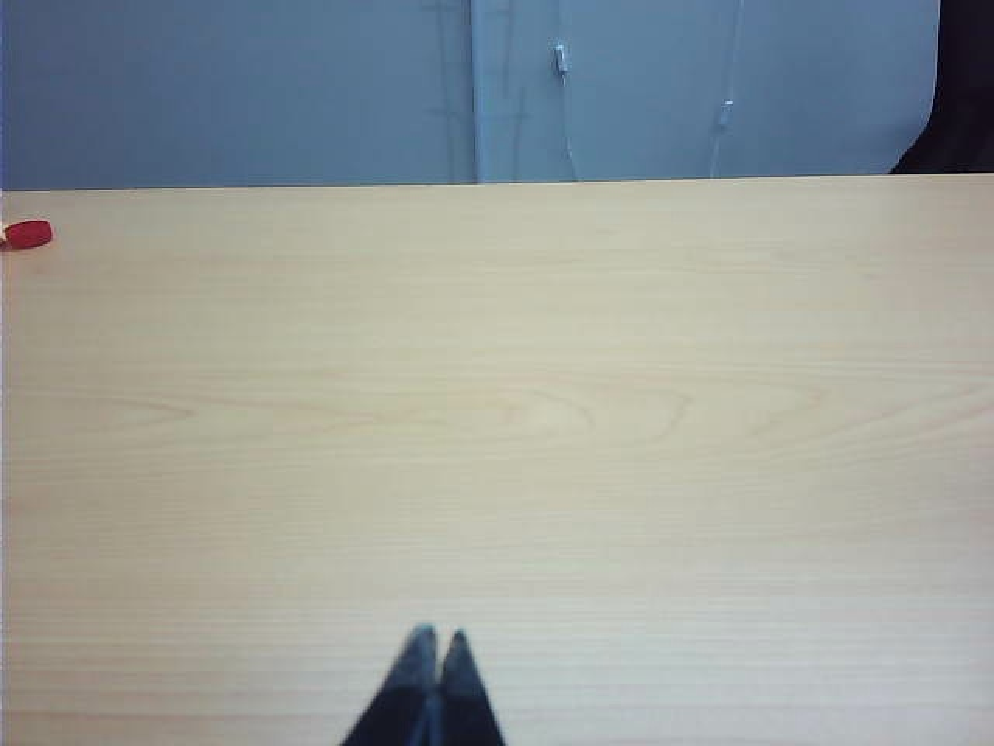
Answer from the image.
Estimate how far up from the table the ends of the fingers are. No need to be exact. 14 cm
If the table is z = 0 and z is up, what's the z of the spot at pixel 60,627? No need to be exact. 0 cm
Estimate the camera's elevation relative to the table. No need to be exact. 22 cm
